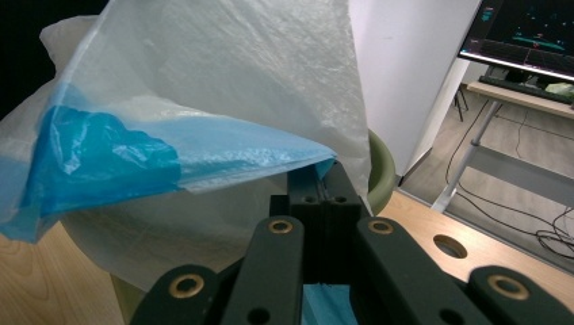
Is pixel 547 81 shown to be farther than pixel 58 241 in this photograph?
Yes

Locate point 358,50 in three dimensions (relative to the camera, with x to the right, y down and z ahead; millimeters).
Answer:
(429, -666, 1756)

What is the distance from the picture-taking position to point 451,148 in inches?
105.28

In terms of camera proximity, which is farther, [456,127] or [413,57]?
[456,127]

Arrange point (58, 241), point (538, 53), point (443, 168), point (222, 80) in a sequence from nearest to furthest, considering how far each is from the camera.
point (222, 80)
point (58, 241)
point (538, 53)
point (443, 168)

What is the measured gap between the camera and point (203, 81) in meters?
0.136

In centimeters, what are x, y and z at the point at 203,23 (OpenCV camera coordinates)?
(-4.0, -6.7, 14.2)

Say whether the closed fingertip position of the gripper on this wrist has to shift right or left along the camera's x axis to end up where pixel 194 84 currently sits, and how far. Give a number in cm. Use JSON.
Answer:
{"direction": "left", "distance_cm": 5.1}

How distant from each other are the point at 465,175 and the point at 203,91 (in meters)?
2.527

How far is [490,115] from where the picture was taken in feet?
5.141

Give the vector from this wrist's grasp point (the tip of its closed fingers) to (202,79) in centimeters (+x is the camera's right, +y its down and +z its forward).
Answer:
(-4.8, -4.5, 2.3)

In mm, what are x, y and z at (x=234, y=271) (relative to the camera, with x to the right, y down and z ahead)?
(-11, 24, 65)

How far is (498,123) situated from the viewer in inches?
144.81

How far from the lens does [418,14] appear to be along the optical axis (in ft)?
5.067

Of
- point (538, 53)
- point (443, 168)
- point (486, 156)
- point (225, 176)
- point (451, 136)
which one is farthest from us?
point (451, 136)

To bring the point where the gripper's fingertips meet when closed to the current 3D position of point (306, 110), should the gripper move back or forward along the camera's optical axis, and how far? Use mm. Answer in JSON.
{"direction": "forward", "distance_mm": 31}

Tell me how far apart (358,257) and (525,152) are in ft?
11.922

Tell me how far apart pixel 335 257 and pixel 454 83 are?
213.6cm

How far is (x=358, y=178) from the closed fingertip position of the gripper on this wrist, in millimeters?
42

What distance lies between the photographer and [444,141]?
281.4 cm

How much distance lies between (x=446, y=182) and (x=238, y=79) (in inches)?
87.60

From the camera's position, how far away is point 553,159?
9.222 ft

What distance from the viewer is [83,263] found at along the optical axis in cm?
30.8

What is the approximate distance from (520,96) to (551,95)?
0.203 metres

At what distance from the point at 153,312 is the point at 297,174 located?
63 mm

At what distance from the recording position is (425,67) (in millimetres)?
1611

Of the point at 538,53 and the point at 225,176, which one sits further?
the point at 538,53
